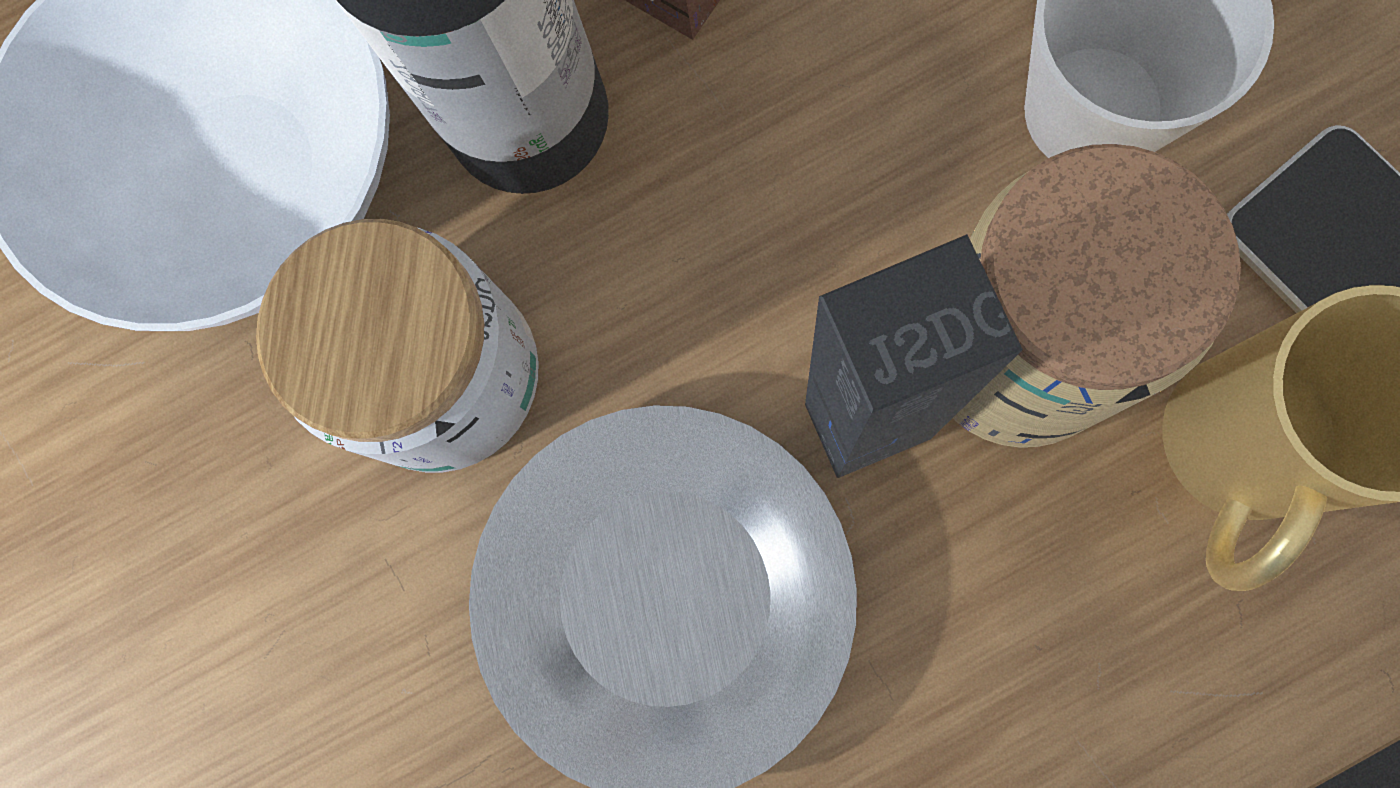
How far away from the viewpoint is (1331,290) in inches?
18.56

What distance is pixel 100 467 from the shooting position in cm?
50.6

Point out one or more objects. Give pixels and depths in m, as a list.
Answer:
- jar (396,347): 0.404 m

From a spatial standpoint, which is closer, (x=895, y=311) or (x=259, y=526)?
(x=895, y=311)

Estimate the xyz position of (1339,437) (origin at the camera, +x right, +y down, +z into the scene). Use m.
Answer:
(0.263, 0.018, 0.461)

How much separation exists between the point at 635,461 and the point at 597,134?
14.8 centimetres

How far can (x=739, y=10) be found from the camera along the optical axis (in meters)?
0.520

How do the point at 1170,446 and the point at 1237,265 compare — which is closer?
the point at 1237,265

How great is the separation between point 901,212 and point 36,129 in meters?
0.386

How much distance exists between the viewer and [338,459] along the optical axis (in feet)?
1.636

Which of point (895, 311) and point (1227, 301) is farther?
point (1227, 301)

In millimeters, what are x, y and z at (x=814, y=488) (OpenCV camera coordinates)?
(47, 39, 461)

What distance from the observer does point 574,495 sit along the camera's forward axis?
47.8 cm

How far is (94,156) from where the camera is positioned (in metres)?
0.515

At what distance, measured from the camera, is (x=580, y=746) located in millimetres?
455

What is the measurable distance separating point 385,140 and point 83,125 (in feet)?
0.520

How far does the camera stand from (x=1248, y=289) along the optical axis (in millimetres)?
482

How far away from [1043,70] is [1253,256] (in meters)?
0.131
